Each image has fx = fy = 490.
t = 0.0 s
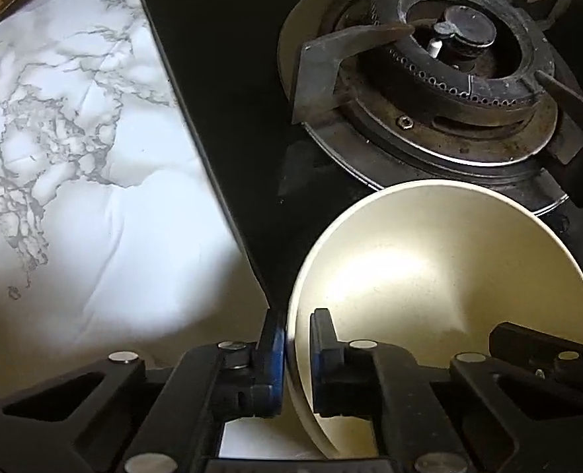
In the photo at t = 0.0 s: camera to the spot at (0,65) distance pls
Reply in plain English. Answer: The estimated depth of the spot at (0,65) from the camera is 26.0 cm.
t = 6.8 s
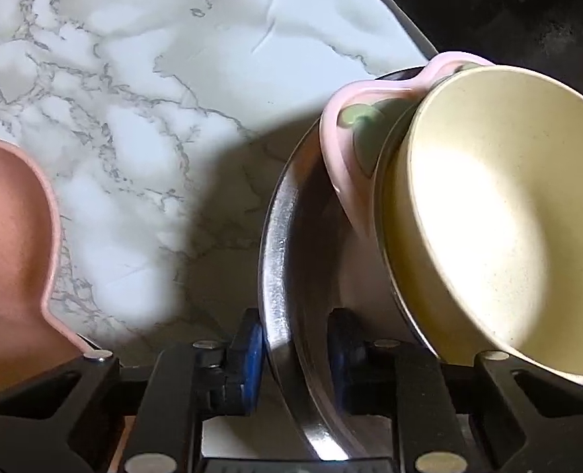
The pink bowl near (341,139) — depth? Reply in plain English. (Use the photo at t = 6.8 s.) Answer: The distance between the lens and the pink bowl near (341,139) is 14.2 cm.
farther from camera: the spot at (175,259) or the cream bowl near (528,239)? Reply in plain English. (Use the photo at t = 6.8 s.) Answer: From the camera's viewpoint, the farther of the spot at (175,259) and the cream bowl near (528,239) is the spot at (175,259).
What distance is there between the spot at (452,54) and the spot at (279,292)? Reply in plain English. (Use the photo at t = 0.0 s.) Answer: The estimated distance from the spot at (279,292) to the spot at (452,54) is 15.8 cm.
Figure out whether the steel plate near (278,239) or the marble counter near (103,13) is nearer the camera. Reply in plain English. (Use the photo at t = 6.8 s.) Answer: From the camera's viewpoint, the closer of the marble counter near (103,13) and the steel plate near (278,239) is the steel plate.
